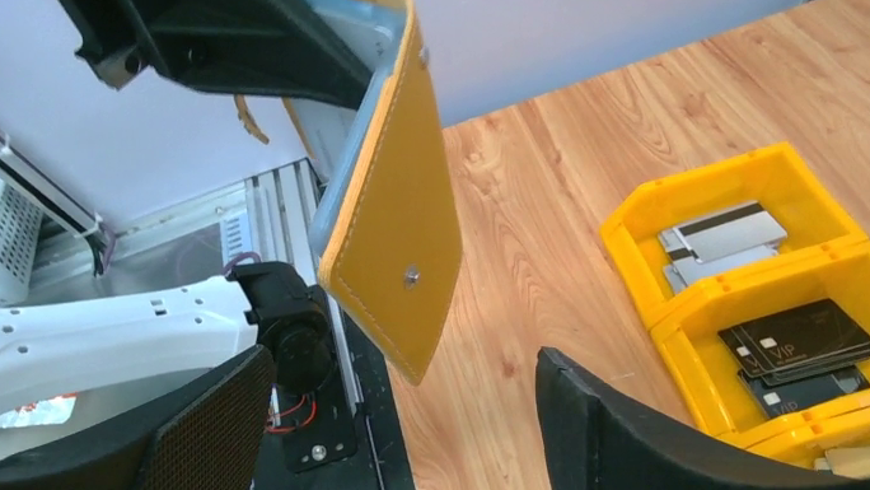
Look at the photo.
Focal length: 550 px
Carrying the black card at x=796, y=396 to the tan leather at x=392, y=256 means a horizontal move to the left in the frame.
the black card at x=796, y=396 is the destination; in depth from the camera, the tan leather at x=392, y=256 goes farther
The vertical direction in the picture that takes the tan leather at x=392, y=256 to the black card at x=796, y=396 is down.
